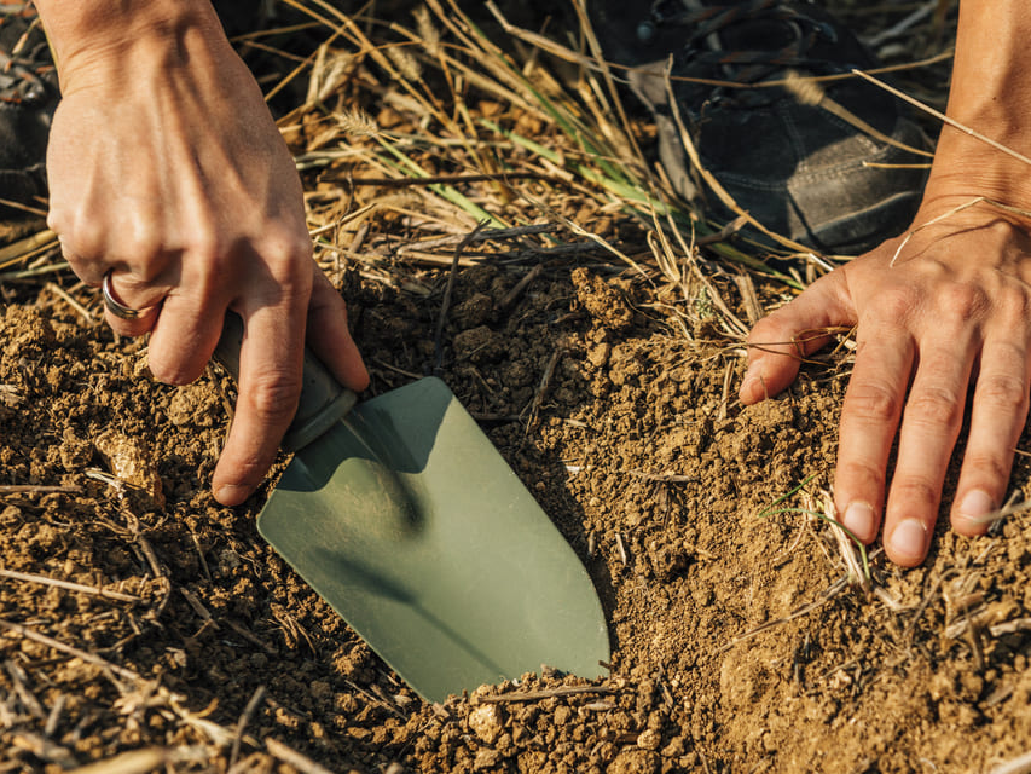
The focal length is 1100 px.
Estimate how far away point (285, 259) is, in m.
0.408
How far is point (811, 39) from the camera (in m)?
0.583
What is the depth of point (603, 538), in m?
0.461
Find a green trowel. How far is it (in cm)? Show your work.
Position in the image: (426, 538)
Edges: (223, 341), (600, 674)
Apparent size = sqrt((600 - 223)^2 + (674 - 341)^2) = 503 px
Real size ≈ 21.0 cm
Depth = focal length * real size / apparent size = 1100 * 21.0 / 503 = 45.9 cm
